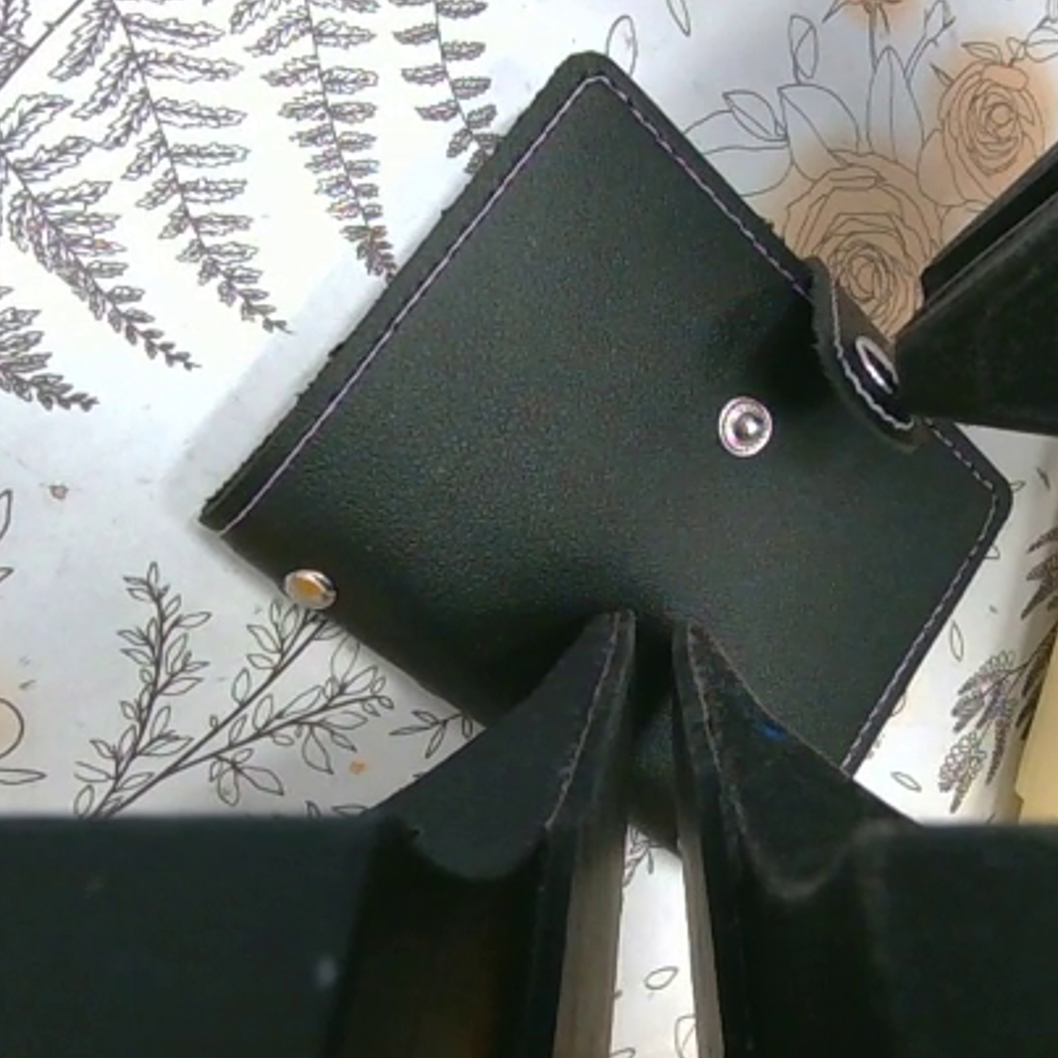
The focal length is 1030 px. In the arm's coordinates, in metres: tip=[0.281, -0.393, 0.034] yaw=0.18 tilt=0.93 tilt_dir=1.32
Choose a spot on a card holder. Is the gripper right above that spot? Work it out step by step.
Card holder: at (510, 468)
Going straight down, the gripper lands at: (644, 641)
Error right in the picture ≈ -0.020 m
Error up in the picture ≈ 0.025 m
Picture right, in the arm's axes = (cos(yaw), sin(yaw)) = (cos(0.18), sin(0.18)) = (0.984, 0.179)
Picture up, in the arm's axes = (-sin(yaw), cos(yaw)) = (-0.179, 0.984)
Move = error right × picture right + error up × picture up = -0.020 × (0.984, 0.179) + 0.025 × (-0.179, 0.984) = (-0.024, 0.021) m
New position = tip + move = (0.281, -0.393) + (-0.024, 0.021) = (0.257, -0.372) m
Length of the move = √((-0.024)² + 0.021²) = 0.032 m
Lined up (within 0.02 m)? 0.032 ≥ 0.02, so no
